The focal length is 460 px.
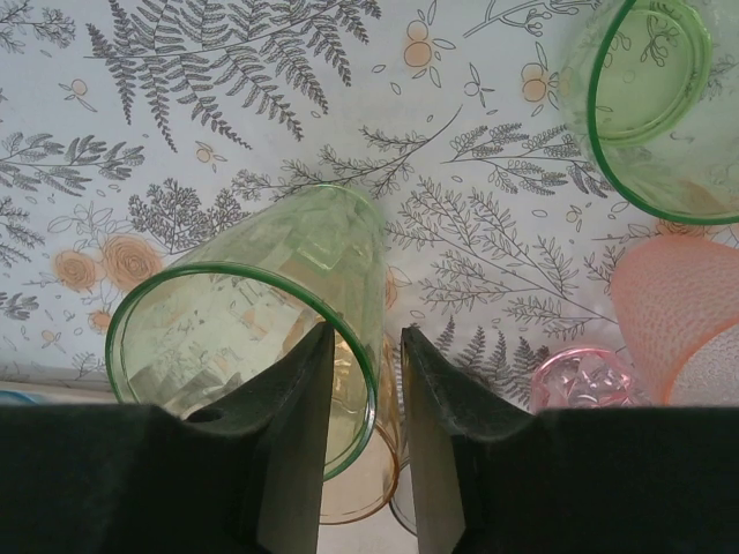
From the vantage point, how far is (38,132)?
25.6 centimetres

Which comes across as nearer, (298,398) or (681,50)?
(298,398)

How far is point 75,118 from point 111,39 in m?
0.050

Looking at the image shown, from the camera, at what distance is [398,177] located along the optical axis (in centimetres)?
24.0

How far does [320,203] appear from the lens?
0.226 meters

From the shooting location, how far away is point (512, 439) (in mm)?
42

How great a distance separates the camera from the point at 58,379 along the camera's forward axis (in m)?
0.335

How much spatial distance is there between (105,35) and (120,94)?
0.028m

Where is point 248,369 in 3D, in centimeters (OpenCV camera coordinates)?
(-4.7, 3.6, 17.2)

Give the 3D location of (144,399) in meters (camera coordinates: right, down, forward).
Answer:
(-0.071, 0.039, 0.142)

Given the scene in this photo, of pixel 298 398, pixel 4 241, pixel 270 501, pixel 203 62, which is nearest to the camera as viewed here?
pixel 270 501

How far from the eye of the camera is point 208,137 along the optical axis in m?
0.245

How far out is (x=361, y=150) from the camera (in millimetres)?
237

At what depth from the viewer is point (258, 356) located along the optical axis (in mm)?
177

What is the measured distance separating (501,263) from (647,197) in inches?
4.19

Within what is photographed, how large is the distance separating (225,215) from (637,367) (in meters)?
0.224

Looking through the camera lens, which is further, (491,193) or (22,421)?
(491,193)

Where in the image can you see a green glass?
(243, 335)
